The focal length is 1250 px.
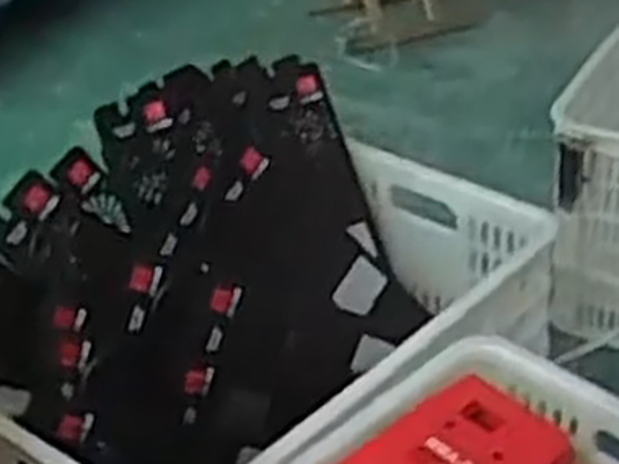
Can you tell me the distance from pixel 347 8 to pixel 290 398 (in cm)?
133.8

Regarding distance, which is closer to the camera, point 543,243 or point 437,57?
point 543,243

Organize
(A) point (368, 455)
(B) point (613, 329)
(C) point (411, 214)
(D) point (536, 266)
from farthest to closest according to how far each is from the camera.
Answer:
1. (B) point (613, 329)
2. (C) point (411, 214)
3. (D) point (536, 266)
4. (A) point (368, 455)

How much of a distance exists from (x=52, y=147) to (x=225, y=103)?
1.082 metres

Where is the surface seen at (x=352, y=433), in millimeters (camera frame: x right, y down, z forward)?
(41, 191, 1176)

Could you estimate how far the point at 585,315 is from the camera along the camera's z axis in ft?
5.657

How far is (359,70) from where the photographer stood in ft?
7.764

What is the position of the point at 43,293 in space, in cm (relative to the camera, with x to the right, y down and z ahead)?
(-29.0, 6.8, 138.0)

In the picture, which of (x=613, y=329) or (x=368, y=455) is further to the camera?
(x=613, y=329)

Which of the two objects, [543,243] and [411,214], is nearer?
[543,243]

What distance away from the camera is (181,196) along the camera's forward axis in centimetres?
148.7

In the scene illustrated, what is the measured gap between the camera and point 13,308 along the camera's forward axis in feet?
4.494

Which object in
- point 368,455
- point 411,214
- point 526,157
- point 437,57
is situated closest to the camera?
point 368,455

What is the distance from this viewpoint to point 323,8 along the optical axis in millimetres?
2602

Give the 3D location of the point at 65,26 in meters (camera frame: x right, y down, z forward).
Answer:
(-0.502, -0.424, 2.620)

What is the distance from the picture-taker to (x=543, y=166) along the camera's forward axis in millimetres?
2162

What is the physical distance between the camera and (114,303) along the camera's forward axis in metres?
1.386

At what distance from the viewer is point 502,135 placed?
7.083ft

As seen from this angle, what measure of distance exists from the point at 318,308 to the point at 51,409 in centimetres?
34.3

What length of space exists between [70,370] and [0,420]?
0.115 m

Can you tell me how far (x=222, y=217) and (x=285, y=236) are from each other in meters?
0.084

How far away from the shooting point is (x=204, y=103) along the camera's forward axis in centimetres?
151.2

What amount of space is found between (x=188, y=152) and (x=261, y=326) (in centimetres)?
22.5
